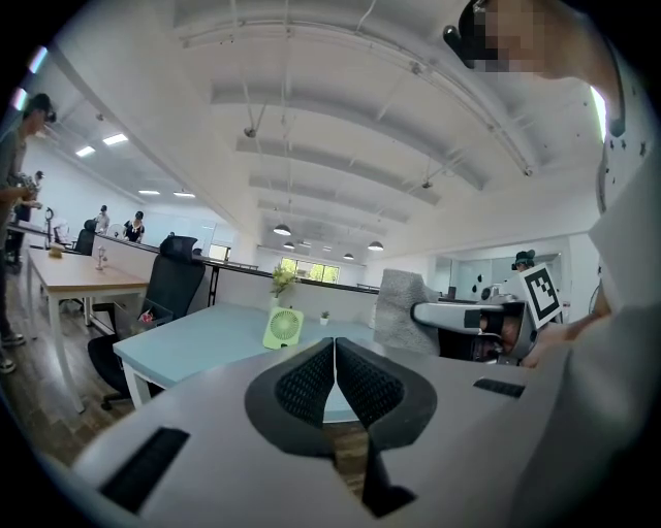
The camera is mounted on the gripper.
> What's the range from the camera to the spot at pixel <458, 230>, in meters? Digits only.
3.44
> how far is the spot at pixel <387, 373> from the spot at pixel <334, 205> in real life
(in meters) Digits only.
5.25
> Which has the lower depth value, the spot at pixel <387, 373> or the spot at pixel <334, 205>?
spot at pixel <387, 373>
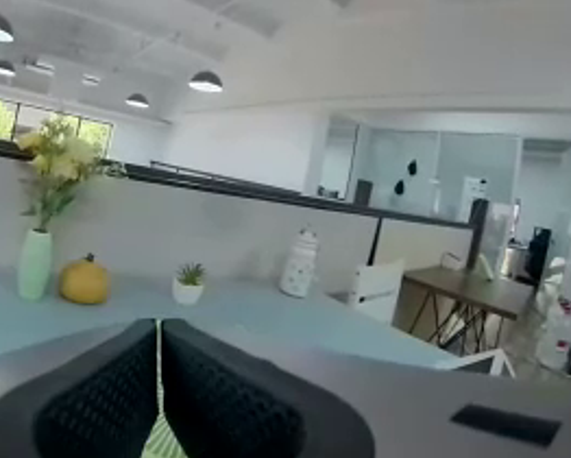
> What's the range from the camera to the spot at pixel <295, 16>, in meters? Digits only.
4.52
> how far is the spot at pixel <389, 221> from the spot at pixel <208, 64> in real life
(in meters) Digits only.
5.35
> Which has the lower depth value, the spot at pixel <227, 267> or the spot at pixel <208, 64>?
spot at pixel <227, 267>
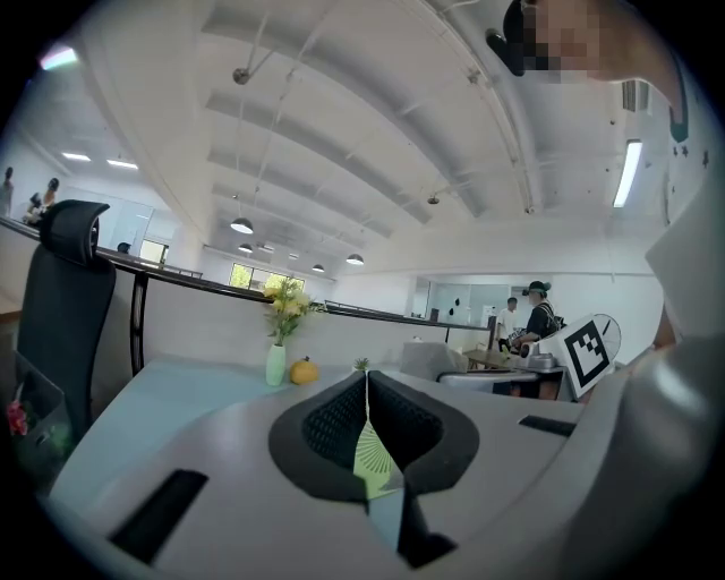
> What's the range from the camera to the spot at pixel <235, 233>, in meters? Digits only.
4.57
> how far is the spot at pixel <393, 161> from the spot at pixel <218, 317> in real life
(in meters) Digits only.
3.51
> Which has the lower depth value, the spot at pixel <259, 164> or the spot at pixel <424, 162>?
spot at pixel <424, 162>
